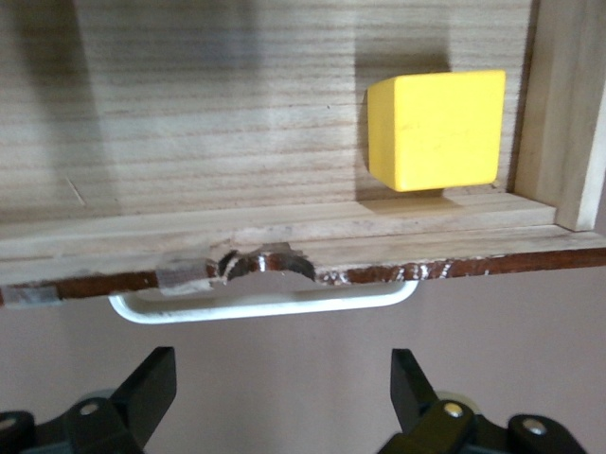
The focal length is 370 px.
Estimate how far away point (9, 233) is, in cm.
18.7
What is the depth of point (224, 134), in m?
0.201
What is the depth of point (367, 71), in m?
0.198
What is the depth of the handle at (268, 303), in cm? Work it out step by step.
True size ~ 15.9 cm
Edges: (114, 310), (407, 297)
Apparent size = sqrt((407 - 114)**2 + (310 - 297)**2) = 293 px
Depth = focal length * true size / apparent size = 370 * 15.9 / 293 = 20.1 cm
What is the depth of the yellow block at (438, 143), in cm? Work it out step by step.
True size ~ 4.9 cm
Edges: (434, 74), (441, 187)
Apparent size = sqrt((441 - 434)**2 + (187 - 74)**2) = 113 px
Depth = focal length * true size / apparent size = 370 * 4.9 / 113 = 16.0 cm
